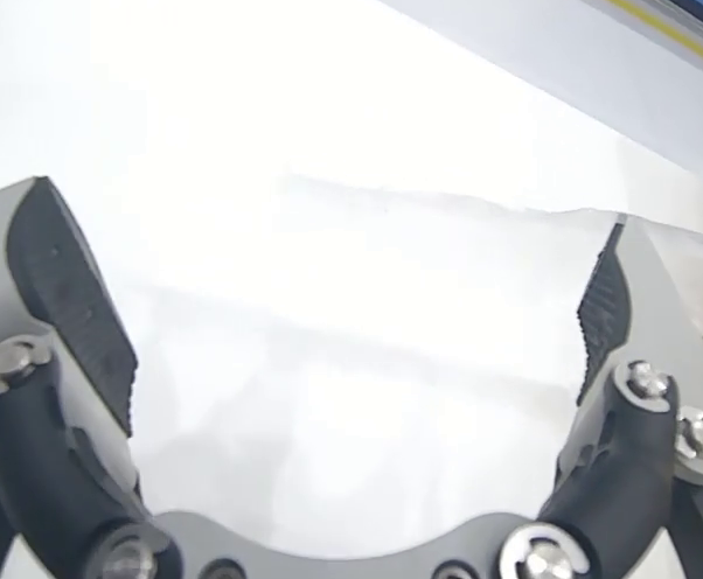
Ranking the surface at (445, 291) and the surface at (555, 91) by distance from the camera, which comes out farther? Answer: The surface at (555, 91) is deeper.
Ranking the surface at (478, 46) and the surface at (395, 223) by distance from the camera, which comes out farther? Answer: The surface at (478, 46) is deeper.
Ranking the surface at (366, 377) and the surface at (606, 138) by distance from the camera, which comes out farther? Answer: The surface at (606, 138) is deeper.
